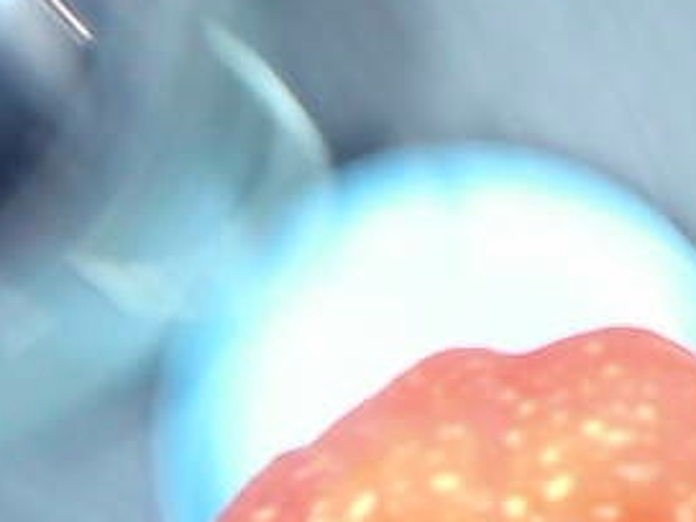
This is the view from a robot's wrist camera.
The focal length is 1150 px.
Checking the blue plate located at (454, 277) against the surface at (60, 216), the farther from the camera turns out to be the blue plate located at (454, 277).
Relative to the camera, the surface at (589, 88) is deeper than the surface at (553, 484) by 331 mm.
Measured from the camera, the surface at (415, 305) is 413 mm away.
